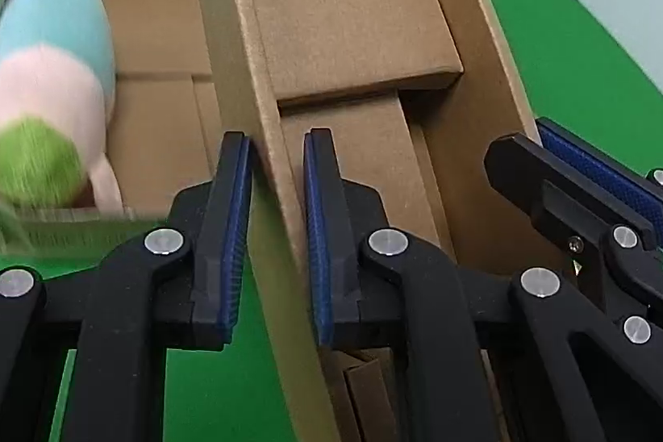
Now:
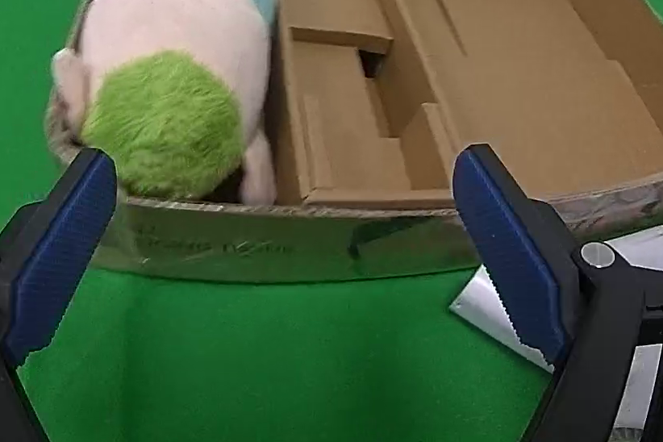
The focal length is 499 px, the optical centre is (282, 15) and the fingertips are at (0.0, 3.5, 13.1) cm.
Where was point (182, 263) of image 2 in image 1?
[60, 252]
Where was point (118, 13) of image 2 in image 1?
out of view
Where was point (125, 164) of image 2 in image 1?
[11, 190]
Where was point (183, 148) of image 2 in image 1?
[41, 178]
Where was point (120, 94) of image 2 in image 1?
[3, 146]
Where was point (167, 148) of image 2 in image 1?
[32, 179]
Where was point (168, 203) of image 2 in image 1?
[40, 212]
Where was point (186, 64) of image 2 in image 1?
[38, 122]
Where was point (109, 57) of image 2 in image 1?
out of view
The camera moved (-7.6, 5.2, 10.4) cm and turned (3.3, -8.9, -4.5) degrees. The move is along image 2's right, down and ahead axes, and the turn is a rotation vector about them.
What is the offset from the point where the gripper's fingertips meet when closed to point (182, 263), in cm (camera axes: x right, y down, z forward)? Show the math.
Same point in image 1: (60, 252)
Lens distortion: too large to triangulate
Depth by eye ~ 19.3 cm
Right of the camera ~ -4.3 cm
Down from the camera ~ 10.7 cm
From the fingertips = (right, down, depth) - fingertips = (-4.3, 10.7, 19.3) - (0.0, 3.5, 13.1) = (-4.3, 7.2, 6.2) cm
Would the fingertips close on that exact spot? no
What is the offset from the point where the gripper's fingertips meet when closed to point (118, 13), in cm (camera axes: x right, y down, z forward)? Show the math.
Same point in image 1: out of view, so can't triangulate
Depth by eye ~ 21.1 cm
Right of the camera ~ -7.2 cm
Down from the camera ~ -0.1 cm
From the fingertips = (right, down, depth) - fingertips = (-7.2, -0.1, 21.1) - (0.0, 3.5, 13.1) = (-7.2, -3.6, 8.0) cm
Would the fingertips close on that exact spot? no
